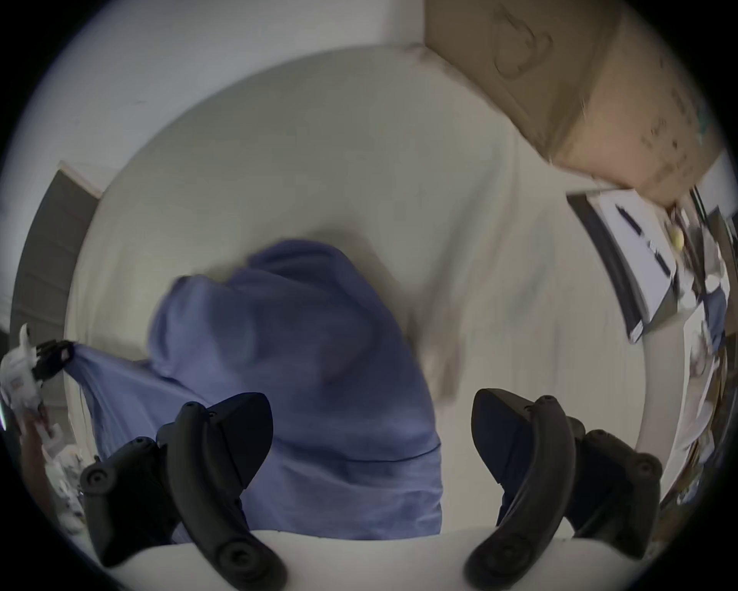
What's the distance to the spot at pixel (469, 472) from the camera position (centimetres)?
9.9 centimetres or so.
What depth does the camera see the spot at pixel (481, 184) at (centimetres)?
It's about 15.0 centimetres away.
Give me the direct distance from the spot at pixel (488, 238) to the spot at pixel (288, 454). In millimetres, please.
About 193 millimetres, straight-line.
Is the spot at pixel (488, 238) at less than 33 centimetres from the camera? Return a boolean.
True
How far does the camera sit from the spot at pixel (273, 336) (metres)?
Roughly 0.120 metres from the viewpoint.
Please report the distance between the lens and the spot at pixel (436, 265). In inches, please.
I'd say 5.3 inches.
